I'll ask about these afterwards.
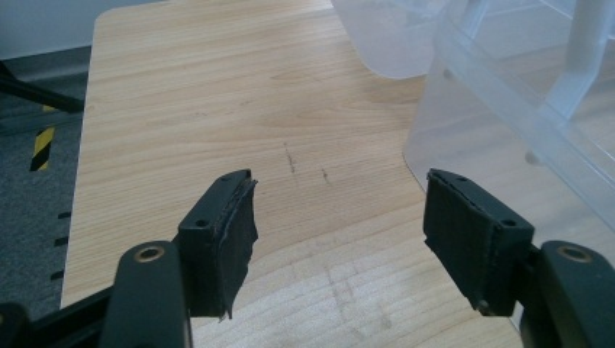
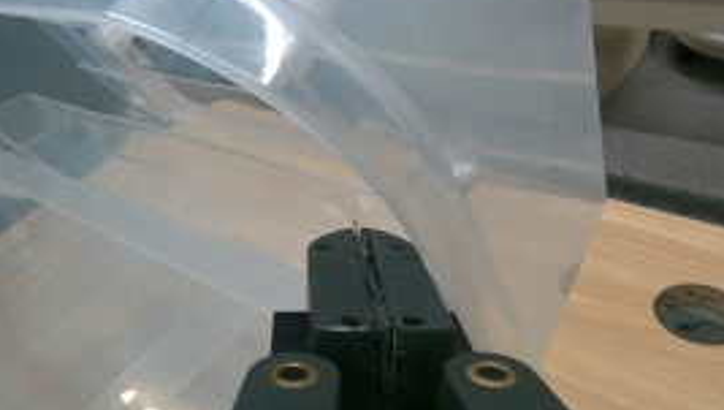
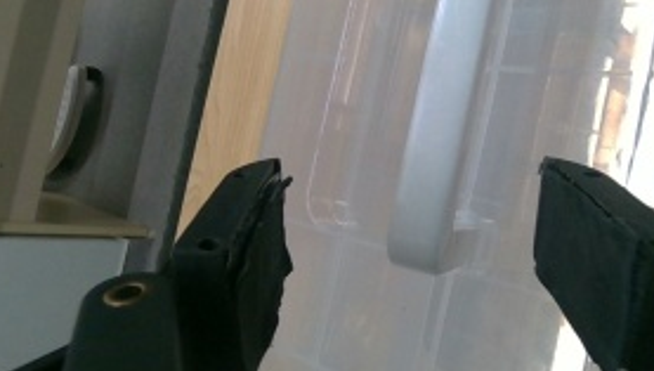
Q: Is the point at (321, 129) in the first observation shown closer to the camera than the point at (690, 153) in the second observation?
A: Yep
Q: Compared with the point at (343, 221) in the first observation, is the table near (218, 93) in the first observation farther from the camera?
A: Yep
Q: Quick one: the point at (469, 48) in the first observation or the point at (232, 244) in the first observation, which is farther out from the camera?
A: The point at (469, 48) in the first observation
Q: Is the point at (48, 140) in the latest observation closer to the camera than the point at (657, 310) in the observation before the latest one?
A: Nope
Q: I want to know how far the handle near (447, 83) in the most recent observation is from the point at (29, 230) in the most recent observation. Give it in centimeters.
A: About 142.8 centimeters
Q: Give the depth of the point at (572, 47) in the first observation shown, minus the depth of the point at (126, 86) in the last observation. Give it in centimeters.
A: -161.3 centimeters
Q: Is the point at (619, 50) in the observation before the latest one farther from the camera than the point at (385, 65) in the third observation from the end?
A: Yep
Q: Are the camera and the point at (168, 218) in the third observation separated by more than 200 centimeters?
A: Nope
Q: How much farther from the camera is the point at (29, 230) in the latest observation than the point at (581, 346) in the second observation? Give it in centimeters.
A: 96.0 centimeters
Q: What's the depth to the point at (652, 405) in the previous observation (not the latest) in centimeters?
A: About 31.7 centimeters
